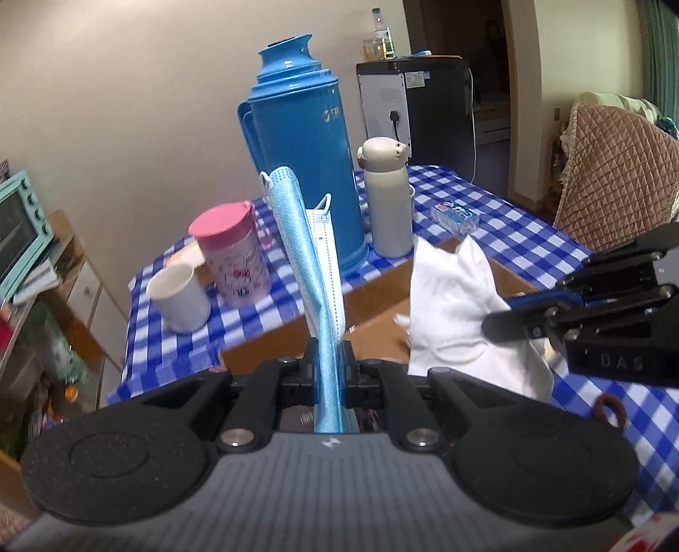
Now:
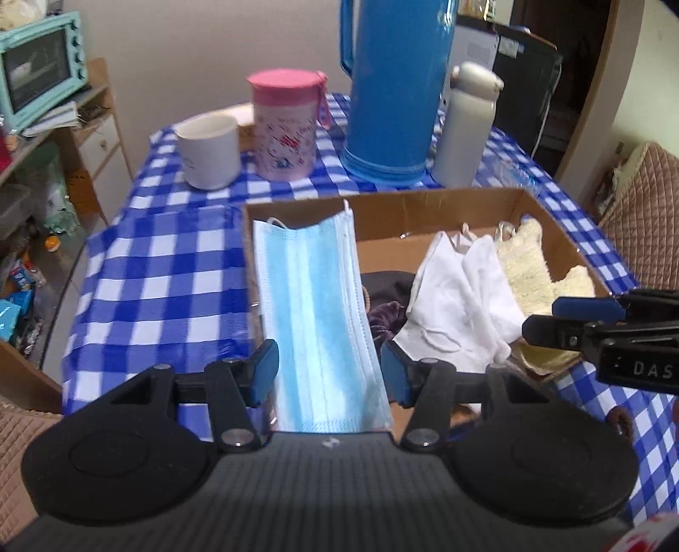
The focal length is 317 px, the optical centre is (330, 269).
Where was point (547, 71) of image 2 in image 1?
[459, 83]
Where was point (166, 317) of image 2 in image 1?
hidden
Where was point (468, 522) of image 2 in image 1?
on the gripper
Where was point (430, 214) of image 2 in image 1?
[374, 299]
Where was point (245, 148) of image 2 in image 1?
[209, 282]
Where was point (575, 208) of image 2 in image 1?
[521, 215]
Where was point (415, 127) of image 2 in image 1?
[339, 223]
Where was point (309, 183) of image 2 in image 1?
[270, 301]
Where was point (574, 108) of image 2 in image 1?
[505, 91]
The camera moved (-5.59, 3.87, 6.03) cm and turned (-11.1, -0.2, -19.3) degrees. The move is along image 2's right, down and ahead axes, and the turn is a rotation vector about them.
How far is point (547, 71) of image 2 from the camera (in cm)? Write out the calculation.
Same point in image 1: (459, 83)
Lens distortion: too large to triangulate
Estimated depth ≈ 69.4 cm
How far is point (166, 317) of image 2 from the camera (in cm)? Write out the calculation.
Same point in image 1: hidden, so can't triangulate
Estimated depth ≈ 25.7 cm
